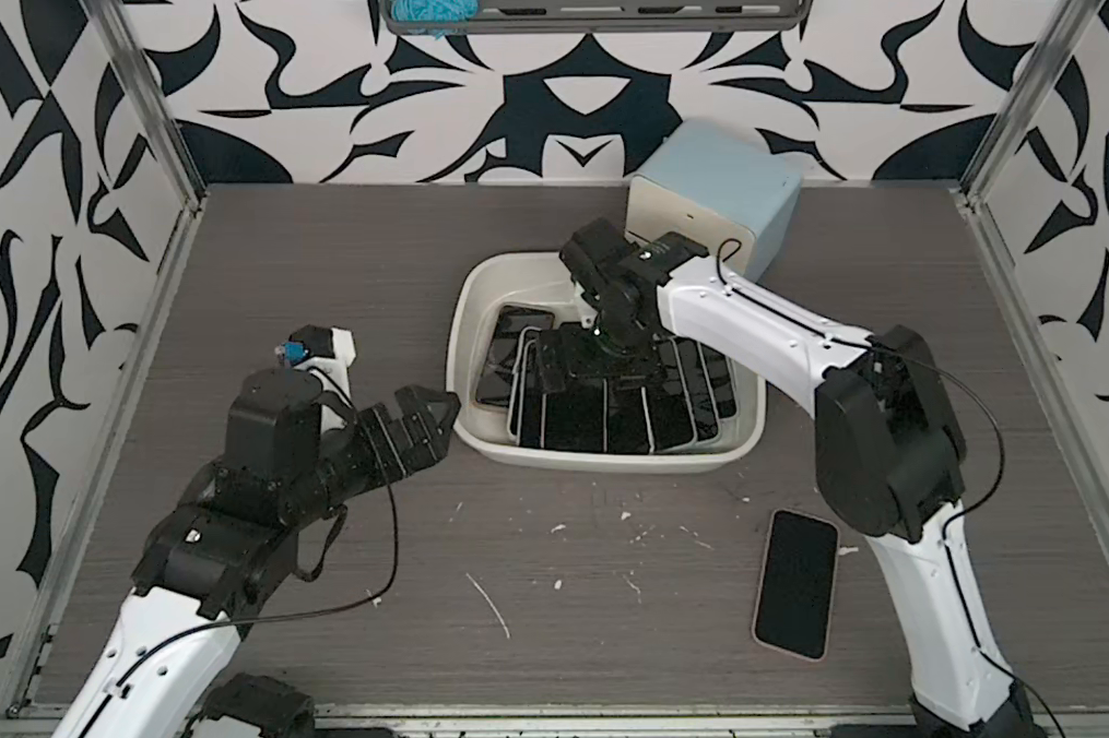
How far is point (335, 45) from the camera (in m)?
1.087
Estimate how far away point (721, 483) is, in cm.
93.1
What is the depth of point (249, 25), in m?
1.060
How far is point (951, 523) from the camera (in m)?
0.585
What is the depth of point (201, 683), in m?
0.504
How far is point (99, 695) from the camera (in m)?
0.467
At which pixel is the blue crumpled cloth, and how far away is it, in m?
(436, 2), 0.922 m
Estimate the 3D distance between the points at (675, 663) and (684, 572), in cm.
8.9
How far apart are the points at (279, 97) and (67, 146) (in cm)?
27.4
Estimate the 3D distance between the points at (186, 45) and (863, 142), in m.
0.946
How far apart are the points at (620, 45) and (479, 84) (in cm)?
19.8
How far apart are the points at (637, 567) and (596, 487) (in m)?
0.098
